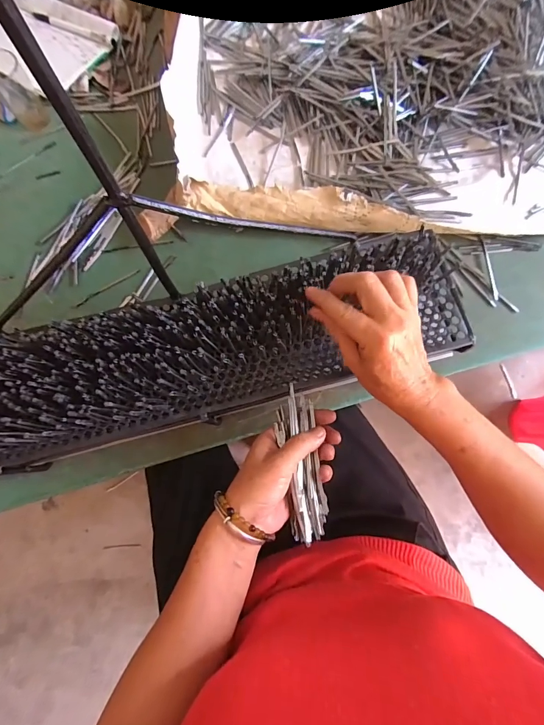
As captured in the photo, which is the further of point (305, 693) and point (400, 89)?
point (400, 89)

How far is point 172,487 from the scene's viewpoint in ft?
1.60

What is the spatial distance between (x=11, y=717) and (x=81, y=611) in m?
0.29

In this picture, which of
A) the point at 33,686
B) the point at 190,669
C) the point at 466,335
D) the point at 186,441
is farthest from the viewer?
the point at 33,686

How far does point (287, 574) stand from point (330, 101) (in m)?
0.65

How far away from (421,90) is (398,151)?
107 mm

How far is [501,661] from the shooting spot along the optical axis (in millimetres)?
209

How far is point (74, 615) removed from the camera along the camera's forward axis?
0.94m

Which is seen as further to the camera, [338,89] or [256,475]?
[338,89]

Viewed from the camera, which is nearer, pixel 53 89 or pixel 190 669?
pixel 53 89

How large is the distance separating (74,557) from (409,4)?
141.6 cm

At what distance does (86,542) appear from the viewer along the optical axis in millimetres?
976

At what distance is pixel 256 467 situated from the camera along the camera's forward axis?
316 mm

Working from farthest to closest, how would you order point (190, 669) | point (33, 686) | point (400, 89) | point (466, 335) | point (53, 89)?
point (33, 686) > point (400, 89) > point (466, 335) > point (190, 669) > point (53, 89)

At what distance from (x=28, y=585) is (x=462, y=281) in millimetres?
1258

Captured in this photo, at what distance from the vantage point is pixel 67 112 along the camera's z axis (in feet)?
0.61

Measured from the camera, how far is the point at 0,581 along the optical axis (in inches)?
38.84

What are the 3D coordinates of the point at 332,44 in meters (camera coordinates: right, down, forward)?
(0.097, -0.505, 0.555)

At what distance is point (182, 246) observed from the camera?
0.51 metres

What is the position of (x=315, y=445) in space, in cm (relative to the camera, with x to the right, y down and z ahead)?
(4.1, 7.9, 33.0)

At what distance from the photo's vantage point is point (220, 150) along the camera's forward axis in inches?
21.07

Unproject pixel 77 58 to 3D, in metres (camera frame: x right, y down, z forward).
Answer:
(-0.325, -0.506, 0.583)

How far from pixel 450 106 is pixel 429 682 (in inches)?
26.13
